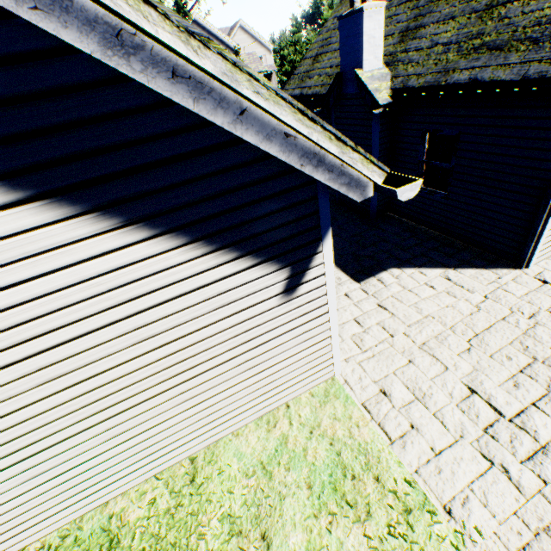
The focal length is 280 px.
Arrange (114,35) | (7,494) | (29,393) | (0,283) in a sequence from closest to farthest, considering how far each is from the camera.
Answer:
(114,35)
(0,283)
(29,393)
(7,494)

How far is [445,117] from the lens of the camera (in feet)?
20.5

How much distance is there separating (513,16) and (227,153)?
6.88 meters

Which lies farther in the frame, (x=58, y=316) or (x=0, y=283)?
(x=58, y=316)

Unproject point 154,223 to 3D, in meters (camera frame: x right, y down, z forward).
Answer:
(-1.02, -0.44, 2.33)

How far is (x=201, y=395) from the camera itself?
3.58 meters

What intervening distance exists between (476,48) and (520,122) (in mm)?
1870

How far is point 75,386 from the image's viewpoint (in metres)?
2.75

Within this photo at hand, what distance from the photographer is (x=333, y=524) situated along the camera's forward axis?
3.20m

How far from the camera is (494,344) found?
464 centimetres

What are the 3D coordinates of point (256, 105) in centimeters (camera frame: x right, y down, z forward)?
(-12, -106, 172)

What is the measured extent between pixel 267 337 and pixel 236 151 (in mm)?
2236

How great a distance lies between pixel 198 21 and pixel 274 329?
163 ft

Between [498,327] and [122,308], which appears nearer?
[122,308]

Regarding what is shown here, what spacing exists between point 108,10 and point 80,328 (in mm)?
2317

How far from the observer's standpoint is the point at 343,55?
7.45m

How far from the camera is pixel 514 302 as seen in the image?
526cm

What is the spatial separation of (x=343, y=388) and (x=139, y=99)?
14.8ft

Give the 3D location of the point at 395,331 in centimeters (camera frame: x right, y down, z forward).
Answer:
(228, 105, 523)

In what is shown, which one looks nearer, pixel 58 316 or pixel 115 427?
pixel 58 316

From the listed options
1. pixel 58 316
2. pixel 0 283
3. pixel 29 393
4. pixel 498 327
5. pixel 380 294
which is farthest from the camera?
pixel 380 294

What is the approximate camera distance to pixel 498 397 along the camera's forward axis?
3.97 m

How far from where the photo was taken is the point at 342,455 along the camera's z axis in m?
3.75
